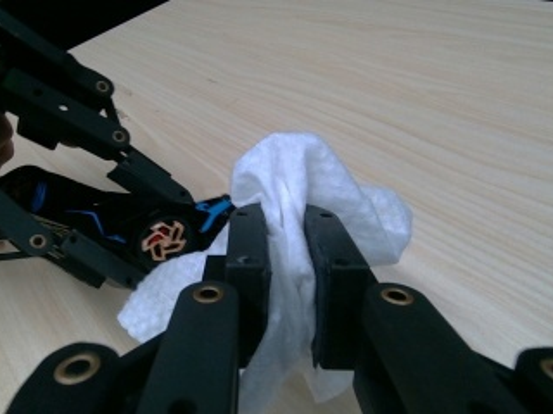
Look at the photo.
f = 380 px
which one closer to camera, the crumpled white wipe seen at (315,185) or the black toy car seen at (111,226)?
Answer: The crumpled white wipe.
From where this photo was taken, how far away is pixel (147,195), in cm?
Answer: 15.4 cm.
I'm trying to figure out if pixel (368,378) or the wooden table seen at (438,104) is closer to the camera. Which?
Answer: Pixel (368,378).
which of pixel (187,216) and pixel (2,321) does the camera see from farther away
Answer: Pixel (2,321).
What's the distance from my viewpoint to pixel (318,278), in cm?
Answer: 8.1 cm.
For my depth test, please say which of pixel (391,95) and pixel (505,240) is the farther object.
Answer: Pixel (391,95).
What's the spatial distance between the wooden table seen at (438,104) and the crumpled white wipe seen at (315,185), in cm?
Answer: 20.2 cm.
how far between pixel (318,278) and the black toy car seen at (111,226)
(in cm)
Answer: 9.6 cm.
